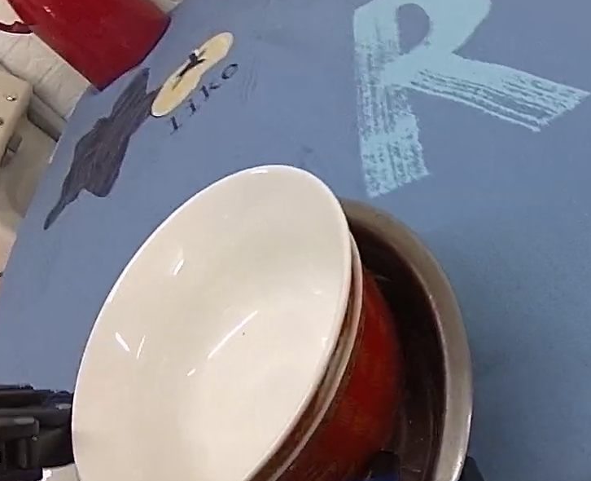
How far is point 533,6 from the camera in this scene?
0.31 meters

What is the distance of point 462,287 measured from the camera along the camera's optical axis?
9.23 inches

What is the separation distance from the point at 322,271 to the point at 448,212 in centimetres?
11.5

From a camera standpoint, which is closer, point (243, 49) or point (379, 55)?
point (379, 55)

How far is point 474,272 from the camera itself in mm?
234

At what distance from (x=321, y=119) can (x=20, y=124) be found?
75.1 cm

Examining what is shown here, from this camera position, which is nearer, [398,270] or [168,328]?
[398,270]

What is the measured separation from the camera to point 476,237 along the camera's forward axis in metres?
0.24

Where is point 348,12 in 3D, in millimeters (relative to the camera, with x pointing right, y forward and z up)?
(34, 444, 175)

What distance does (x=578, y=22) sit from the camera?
0.28 meters

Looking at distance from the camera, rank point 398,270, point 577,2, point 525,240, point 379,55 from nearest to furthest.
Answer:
1. point 398,270
2. point 525,240
3. point 577,2
4. point 379,55

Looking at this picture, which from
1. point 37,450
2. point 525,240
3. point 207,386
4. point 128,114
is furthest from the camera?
point 128,114

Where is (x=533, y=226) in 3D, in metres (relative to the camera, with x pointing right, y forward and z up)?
(0.093, 0.227, 0.007)

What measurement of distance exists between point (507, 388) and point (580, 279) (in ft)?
0.16

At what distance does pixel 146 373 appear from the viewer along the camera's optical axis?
190 millimetres

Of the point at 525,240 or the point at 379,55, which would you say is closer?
the point at 525,240

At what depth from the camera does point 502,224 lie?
23.7 cm

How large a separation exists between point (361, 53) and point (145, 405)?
28.6 centimetres

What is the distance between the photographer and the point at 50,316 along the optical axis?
0.51 m

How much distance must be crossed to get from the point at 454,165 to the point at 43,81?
0.85m

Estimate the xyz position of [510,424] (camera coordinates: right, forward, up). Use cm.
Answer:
(7.2, 18.9, -6.2)

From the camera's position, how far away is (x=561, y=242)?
0.21 m
